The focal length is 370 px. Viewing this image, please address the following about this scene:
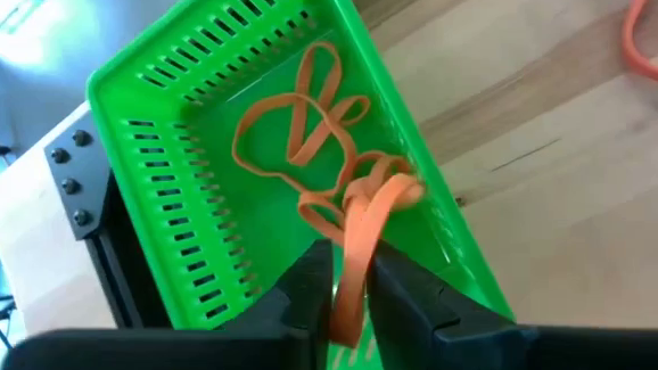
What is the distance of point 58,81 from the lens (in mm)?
1489

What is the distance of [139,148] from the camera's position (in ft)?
0.517

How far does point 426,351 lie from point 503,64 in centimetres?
13.0

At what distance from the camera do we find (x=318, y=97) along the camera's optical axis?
0.173 meters

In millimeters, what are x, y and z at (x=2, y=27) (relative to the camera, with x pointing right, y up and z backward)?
(-1457, 701, -1604)

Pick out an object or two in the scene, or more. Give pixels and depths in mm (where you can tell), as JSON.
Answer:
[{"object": "green basket", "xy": [214, 179], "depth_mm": 188}, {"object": "orange rubber band", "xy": [368, 212]}]

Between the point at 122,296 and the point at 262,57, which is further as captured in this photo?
the point at 122,296

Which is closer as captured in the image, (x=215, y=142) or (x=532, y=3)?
(x=532, y=3)

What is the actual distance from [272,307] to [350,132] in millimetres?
116

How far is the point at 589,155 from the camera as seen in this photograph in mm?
142

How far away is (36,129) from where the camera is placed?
1545 mm

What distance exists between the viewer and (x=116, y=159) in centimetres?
14.7

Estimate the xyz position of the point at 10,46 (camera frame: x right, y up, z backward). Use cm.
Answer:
(-141.0, 61.5, -158.9)

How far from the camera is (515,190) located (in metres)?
0.151

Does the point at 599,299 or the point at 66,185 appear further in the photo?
the point at 66,185

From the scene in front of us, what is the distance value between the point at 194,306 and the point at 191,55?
0.107 metres

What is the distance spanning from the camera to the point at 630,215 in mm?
138

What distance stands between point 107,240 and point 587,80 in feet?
0.784
